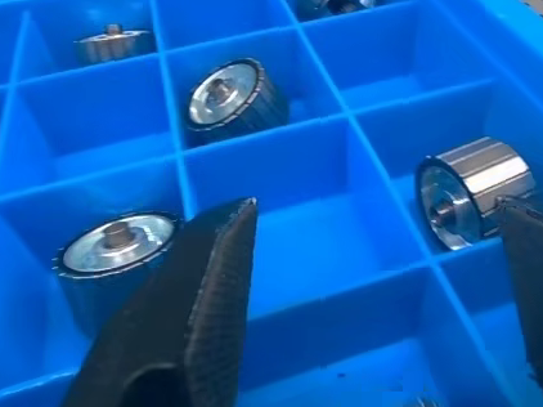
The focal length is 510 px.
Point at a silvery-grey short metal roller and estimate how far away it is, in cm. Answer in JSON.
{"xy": [462, 183], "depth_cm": 13.1}
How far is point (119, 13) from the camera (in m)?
0.20
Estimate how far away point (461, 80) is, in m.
0.17
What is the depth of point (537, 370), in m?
0.08
